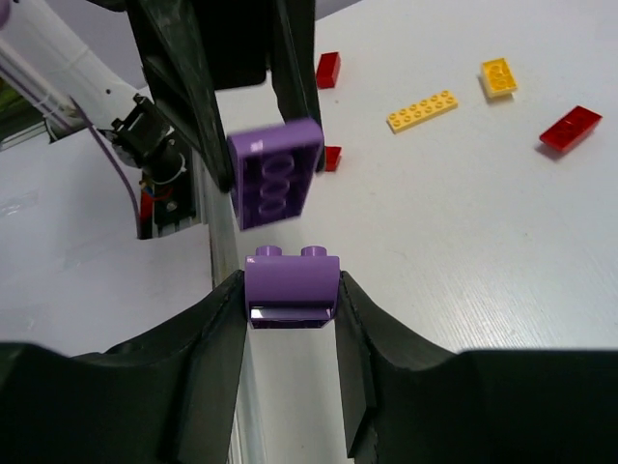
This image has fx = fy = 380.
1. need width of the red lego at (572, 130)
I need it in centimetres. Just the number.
3.4
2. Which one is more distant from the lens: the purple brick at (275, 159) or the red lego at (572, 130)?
red lego
